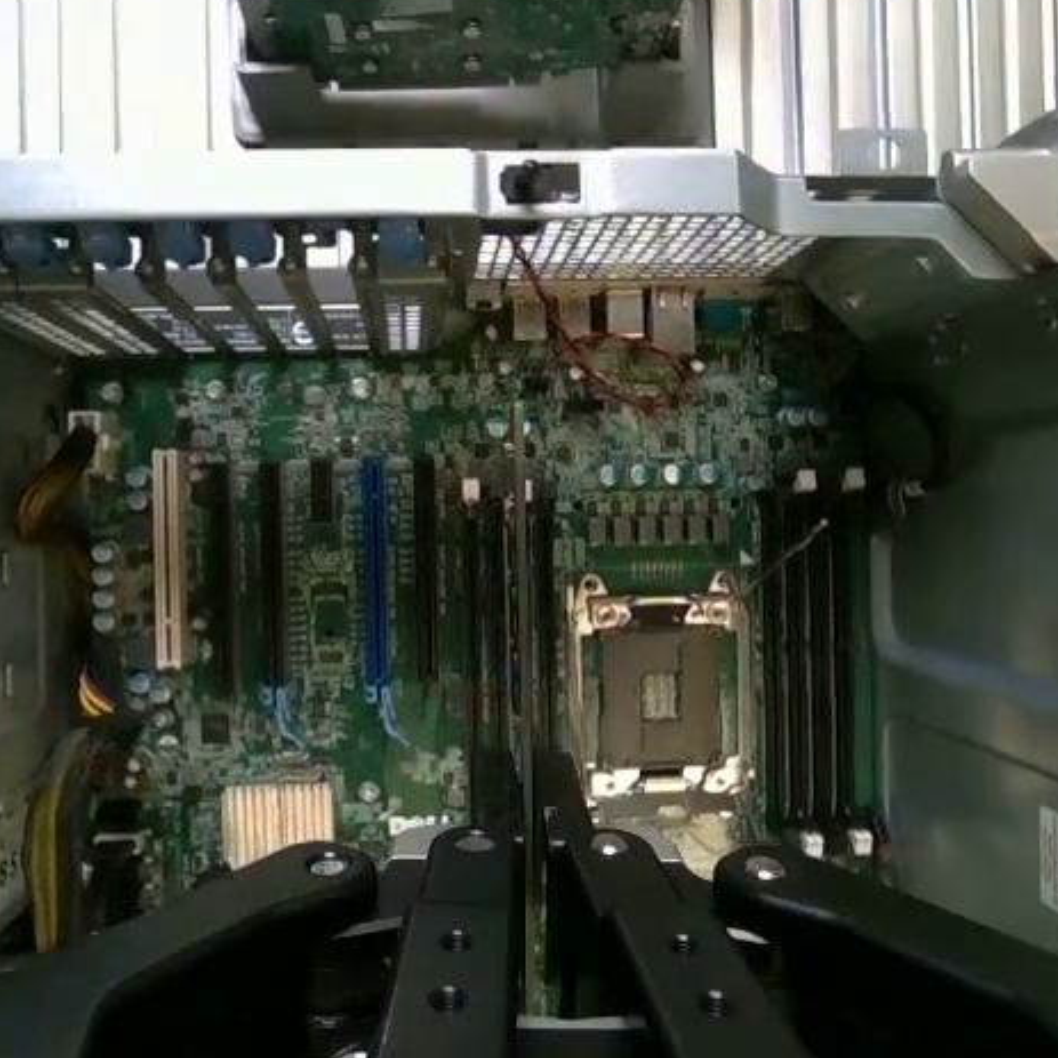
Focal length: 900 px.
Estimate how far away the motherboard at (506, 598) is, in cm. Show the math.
Real span ≈ 27.3 cm
Endpoints: (94, 633), (759, 577)
Span in pixels = sqrt((759 - 94)^2 + (633 - 577)^2) = 667 px
Depth = focal length * real span / span in pixels = 900 * 27.3 / 667 = 36.8 cm
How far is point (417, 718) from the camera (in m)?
0.370
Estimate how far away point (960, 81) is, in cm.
40.4
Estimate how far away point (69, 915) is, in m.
0.286
